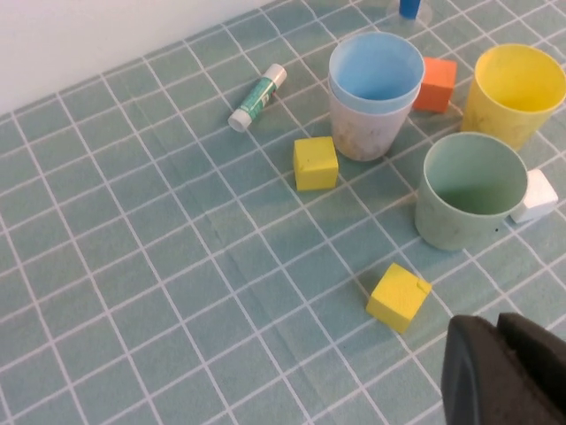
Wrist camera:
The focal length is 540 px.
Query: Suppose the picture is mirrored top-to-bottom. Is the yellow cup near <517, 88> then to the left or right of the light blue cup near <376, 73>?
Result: right
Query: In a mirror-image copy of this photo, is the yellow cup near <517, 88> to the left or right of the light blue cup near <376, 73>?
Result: left
